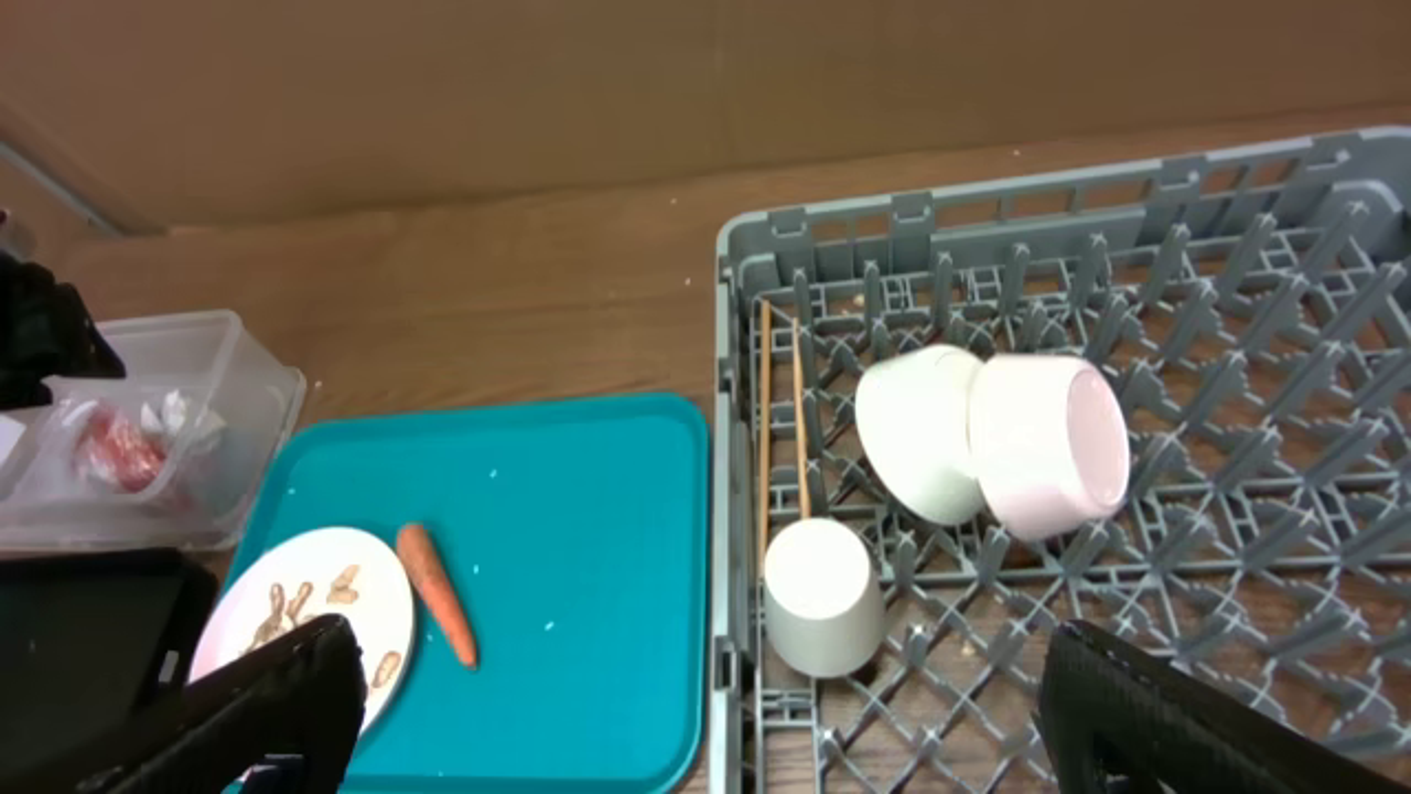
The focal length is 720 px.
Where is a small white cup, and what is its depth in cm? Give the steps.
Location: (825, 620)
Opposite edges: (766, 597), (880, 597)
Size in pixels = 880 − 766 = 114 px
Physical size ≈ 6.3 cm
Distance = focal length × physical size ÷ size in pixels = 720 × 6.3 ÷ 114 = 39.8 cm
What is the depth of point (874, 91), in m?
0.650
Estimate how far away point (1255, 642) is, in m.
0.415
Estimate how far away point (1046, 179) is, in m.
0.519
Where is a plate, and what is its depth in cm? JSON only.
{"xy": [316, 554], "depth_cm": 59.1}
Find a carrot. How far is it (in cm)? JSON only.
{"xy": [419, 559], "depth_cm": 55.5}
